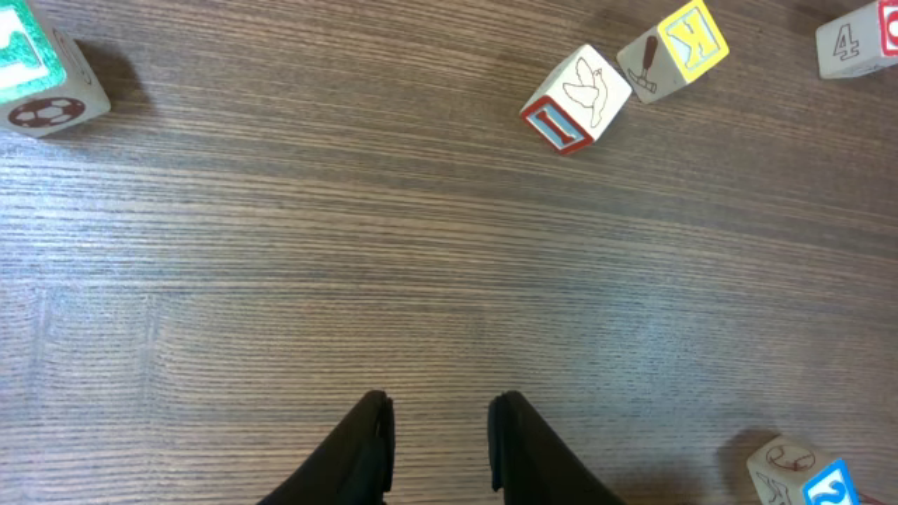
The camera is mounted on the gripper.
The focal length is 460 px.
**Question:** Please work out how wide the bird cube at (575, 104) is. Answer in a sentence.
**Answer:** The true width of the bird cube at (575, 104) is 40 mm.

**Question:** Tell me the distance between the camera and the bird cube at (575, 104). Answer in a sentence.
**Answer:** The picture puts the bird cube at (575, 104) at a depth of 188 mm.

